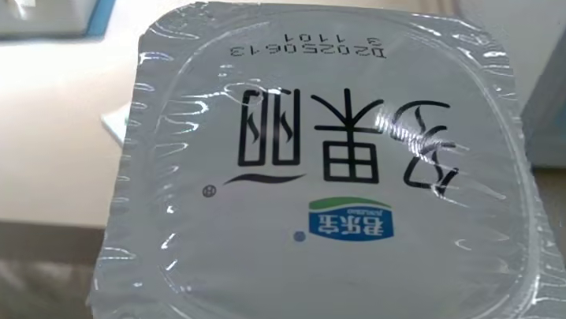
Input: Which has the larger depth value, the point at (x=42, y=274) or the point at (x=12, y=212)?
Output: point at (x=42, y=274)
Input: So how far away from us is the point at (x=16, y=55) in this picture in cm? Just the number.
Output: 66.0
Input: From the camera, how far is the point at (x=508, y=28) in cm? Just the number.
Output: 51.4
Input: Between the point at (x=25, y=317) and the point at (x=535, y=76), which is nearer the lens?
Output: point at (x=535, y=76)
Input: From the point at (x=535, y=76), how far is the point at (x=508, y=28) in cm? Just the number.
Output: 8.8
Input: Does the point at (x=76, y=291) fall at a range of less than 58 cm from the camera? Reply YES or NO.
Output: NO
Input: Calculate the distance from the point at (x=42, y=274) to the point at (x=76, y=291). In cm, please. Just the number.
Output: 6.2
